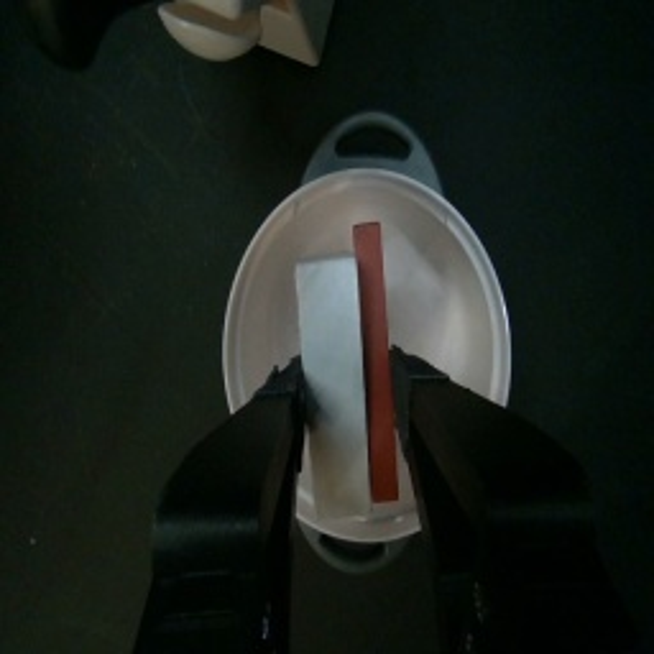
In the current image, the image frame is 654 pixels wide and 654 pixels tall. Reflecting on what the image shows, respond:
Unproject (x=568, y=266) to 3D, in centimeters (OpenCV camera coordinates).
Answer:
(12.4, -2.3, 20.3)

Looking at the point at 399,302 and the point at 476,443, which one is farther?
the point at 399,302

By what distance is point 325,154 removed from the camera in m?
0.215

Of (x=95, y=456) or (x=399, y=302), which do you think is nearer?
(x=399, y=302)

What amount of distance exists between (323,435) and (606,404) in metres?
0.167

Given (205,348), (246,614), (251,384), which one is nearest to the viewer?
(246,614)

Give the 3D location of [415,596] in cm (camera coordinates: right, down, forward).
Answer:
(5.3, 12.0, 23.7)

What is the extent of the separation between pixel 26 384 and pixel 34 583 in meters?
0.110

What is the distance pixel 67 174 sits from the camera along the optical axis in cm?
24.2

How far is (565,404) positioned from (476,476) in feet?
0.549

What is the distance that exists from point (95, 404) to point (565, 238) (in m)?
0.285

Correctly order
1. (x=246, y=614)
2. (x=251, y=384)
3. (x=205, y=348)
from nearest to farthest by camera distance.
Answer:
(x=246, y=614) < (x=251, y=384) < (x=205, y=348)

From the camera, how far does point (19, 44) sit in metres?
0.238

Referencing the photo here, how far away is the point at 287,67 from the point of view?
215 millimetres

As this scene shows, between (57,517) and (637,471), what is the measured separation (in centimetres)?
35.6

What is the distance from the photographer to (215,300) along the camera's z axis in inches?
9.28

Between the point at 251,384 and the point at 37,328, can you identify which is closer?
the point at 251,384

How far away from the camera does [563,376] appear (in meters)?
0.210

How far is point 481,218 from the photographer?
0.207 meters

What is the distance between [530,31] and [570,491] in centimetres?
18.8

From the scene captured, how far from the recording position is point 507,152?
202 mm

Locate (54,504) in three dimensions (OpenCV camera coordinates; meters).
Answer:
(-0.186, 0.090, 0.271)

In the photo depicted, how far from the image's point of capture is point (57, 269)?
0.250 meters
